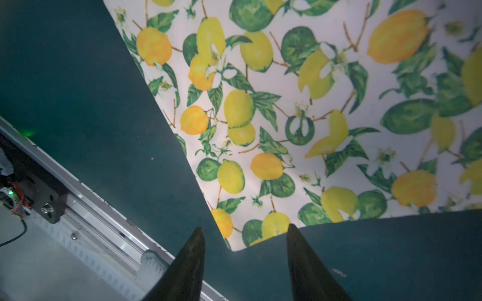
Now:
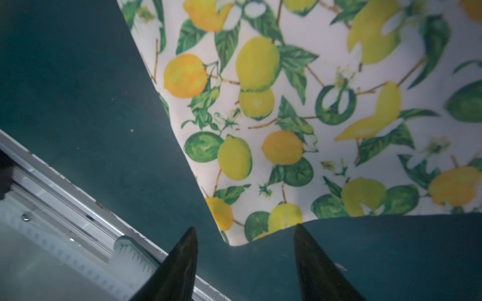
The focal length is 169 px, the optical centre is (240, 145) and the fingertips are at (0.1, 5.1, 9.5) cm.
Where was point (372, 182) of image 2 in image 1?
[344, 190]
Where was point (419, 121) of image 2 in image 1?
[365, 137]
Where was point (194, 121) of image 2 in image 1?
[203, 149]
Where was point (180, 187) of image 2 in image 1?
[191, 203]
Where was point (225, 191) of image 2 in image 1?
[225, 203]
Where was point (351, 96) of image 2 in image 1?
[309, 122]
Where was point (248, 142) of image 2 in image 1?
[239, 163]
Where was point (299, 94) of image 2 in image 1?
[272, 124]
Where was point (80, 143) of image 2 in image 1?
[116, 171]
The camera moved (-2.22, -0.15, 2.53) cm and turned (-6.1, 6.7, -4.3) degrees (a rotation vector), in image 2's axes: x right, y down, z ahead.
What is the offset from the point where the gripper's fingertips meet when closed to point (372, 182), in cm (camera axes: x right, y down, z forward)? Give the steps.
Same point in image 1: (344, 190)
Lens distortion: small
With the camera's turn undone = (344, 190) rotated by (6.1, -6.7, 4.3) degrees = (314, 175)
Shift in x = 314 - 372 = -58 px
Pixels from centre = 314 - 240 = 74 px
Depth = (focal length * move right - pixels from centre * move ahead) / shift = (169 * (-2.22) - 74 * 2.53) / (-58) = (-375.18 - 187.22) / (-58) = -562.4 / (-58) = 9.7 cm
Right of the camera = (x - centre x) * depth / focal length = (372 - 240) * 9.7 / 169 = 7.6 cm
Down from the camera = (y - centre y) * depth / focal length = (182 - 145) * 9.7 / 169 = 2.1 cm
Offset = (right, down, depth) - fingertips = (7.6, 2.1, 9.7) - (0.1, 5.1, 9.5) = (7.5, -3.0, 0.2) cm
Between the fingers? no
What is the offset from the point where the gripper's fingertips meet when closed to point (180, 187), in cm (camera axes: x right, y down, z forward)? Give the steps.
Same point in image 1: (191, 203)
Lens distortion: small
With the camera's turn undone = (191, 203) rotated by (6.1, -6.7, 4.3) degrees = (167, 181)
Shift in x = 167 - 180 = -13 px
Pixels from centre = 167 - 240 = -73 px
Depth = (focal length * move right - pixels from centre * move ahead) / shift = (169 * (-2.22) - (-73) * 2.53) / (-13) = (-375.18 - (-184.69)) / (-13) = -190.49 / (-13) = 14.7 cm
Right of the camera ≈ -5.2 cm
Down from the camera ≈ 3.4 cm
Offset = (right, down, depth) - fingertips = (-5.2, 3.4, 14.7) - (0.1, 5.1, 9.5) = (-5.3, -1.7, 5.2) cm
Between the fingers? no
